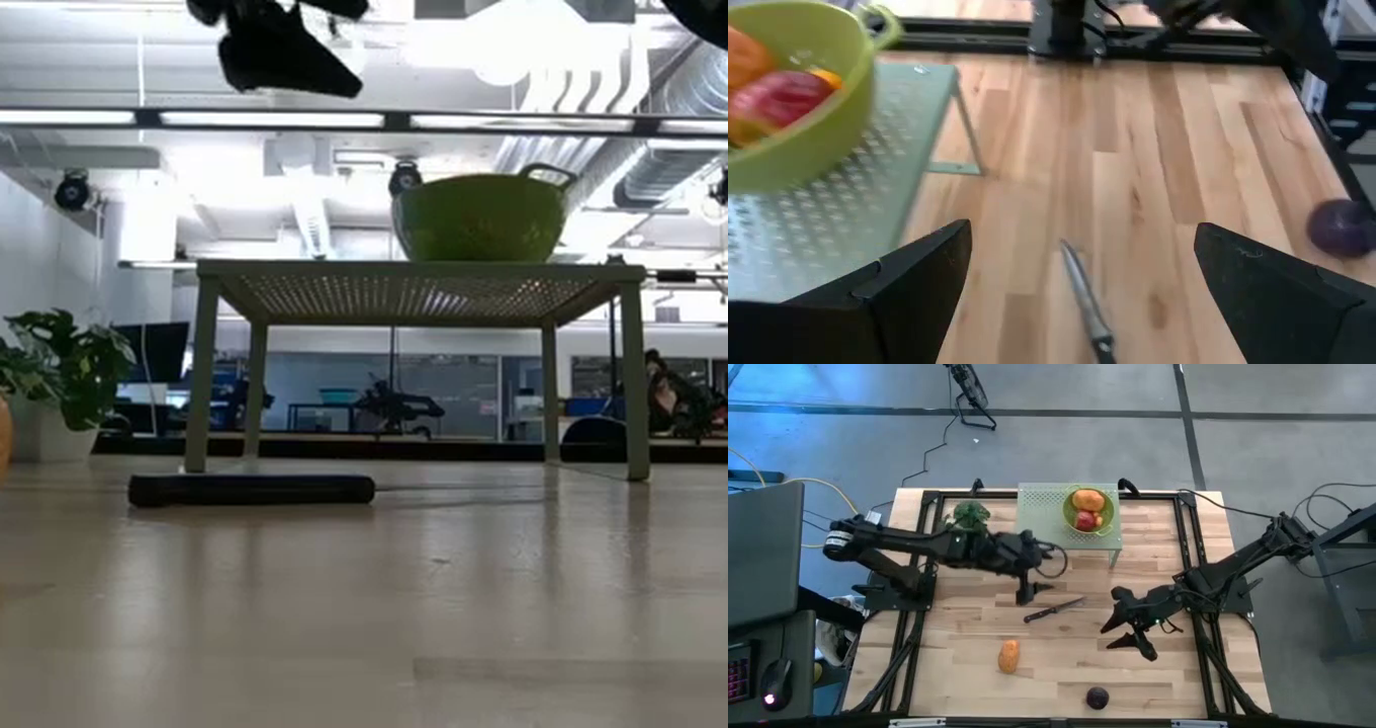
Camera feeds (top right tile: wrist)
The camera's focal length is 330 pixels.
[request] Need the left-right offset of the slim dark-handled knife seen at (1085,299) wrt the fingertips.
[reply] Right 0.021 meters.
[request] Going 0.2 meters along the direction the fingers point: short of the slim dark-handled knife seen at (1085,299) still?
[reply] No.
